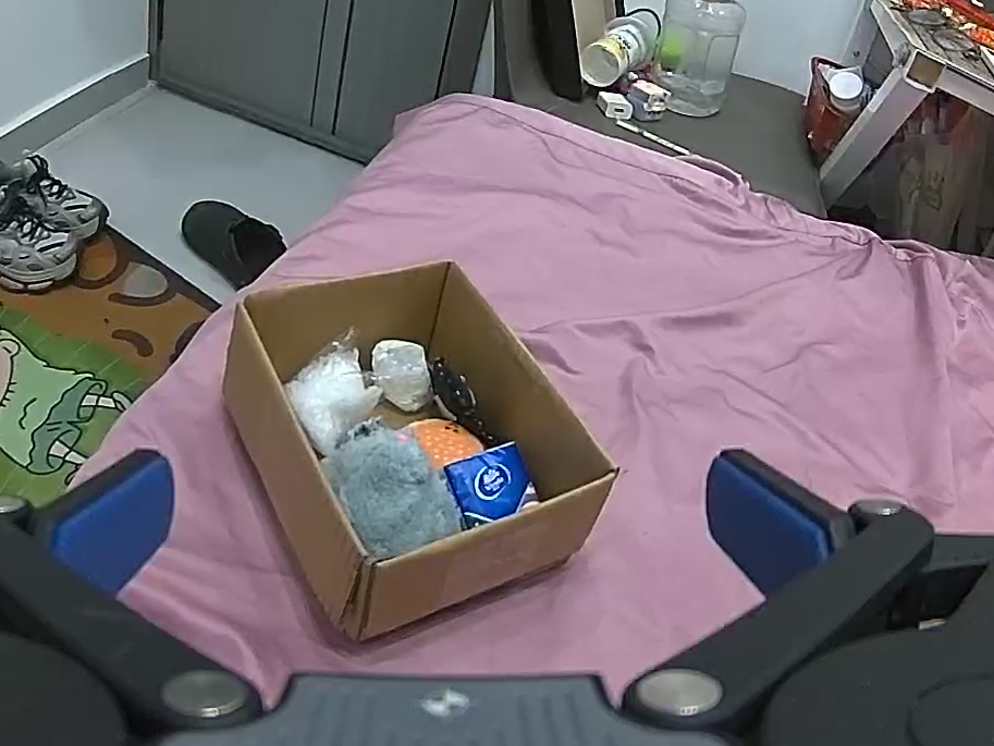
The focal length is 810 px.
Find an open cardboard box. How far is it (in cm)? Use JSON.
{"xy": [486, 543], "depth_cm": 40.4}
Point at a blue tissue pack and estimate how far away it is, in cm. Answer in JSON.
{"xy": [489, 482], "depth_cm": 48.4}
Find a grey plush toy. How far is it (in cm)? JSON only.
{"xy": [389, 491], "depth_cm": 41.2}
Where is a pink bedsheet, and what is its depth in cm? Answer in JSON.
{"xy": [727, 300], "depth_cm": 73.0}
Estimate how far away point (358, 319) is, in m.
0.553
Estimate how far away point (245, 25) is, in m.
1.688
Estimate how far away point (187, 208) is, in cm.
149.1
